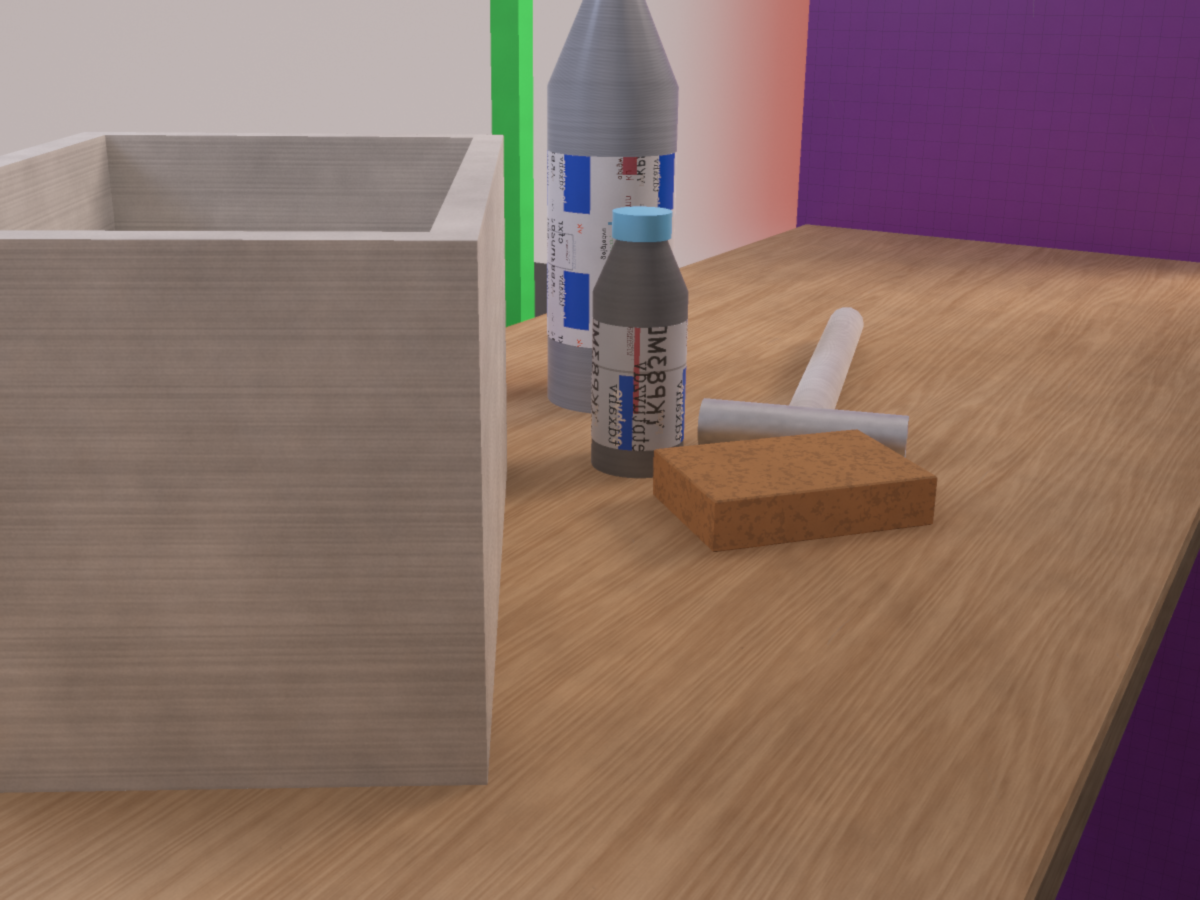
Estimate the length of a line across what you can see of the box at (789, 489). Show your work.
Physical size: about 12.8 cm
Edge pixels: (661, 502), (934, 475)
Apparent size = sqrt((934 - 661)^2 + (502 - 475)^2) = 274 px
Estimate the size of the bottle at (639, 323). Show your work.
Physical size: about 13.6 cm
Edge pixels: (635, 477), (643, 207)
Apparent size = sqrt((643 - 635)^2 + (477 - 207)^2) = 270 px
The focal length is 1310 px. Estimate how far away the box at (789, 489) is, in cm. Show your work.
Distance = focal length * physical size / apparent size = 1310 * 12.8 / 274 = 61.2 cm
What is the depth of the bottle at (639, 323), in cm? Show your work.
Distance = focal length * physical size / apparent size = 1310 * 13.6 / 270 = 66.0 cm
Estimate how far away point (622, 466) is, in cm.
67.4
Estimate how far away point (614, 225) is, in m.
0.652
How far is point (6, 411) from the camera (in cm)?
36.3
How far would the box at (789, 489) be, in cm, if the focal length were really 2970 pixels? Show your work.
Distance = focal length * physical size / apparent size = 2970 * 12.8 / 274 = 138.7 cm
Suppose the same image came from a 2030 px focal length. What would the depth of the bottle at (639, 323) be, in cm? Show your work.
Distance = focal length * physical size / apparent size = 2030 * 13.6 / 270 = 102.3 cm
